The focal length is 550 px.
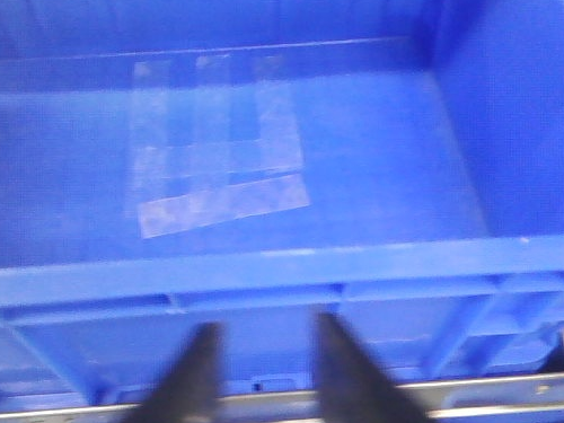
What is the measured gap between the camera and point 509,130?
33.9 centimetres

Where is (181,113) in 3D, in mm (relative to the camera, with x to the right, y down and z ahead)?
(-79, -77, 429)

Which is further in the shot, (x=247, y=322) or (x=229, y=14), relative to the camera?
(x=229, y=14)

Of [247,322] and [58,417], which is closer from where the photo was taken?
[247,322]

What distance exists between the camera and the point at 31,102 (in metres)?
0.433

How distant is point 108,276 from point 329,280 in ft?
0.255

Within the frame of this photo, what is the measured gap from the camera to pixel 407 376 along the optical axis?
1.033ft

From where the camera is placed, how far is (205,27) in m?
0.446

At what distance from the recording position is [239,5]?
432 mm

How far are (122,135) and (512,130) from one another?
0.272 meters

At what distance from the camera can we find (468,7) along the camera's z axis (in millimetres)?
378

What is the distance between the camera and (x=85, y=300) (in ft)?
0.626

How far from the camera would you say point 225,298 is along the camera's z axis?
8.38 inches

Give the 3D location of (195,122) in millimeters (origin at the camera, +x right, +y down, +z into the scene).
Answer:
(-67, -69, 424)

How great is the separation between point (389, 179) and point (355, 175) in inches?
0.94

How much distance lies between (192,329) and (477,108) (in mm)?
250

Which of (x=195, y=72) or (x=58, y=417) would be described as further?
(x=195, y=72)

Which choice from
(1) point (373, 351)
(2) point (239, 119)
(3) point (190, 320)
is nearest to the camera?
(3) point (190, 320)

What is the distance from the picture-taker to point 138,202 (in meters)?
0.386

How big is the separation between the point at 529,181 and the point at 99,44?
1.112ft

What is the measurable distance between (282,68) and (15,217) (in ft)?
0.763

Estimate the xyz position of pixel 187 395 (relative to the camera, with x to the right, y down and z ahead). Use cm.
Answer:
(-1.4, 2.8, 8.3)

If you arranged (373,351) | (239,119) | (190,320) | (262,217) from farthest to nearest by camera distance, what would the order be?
(239,119) > (262,217) > (373,351) > (190,320)
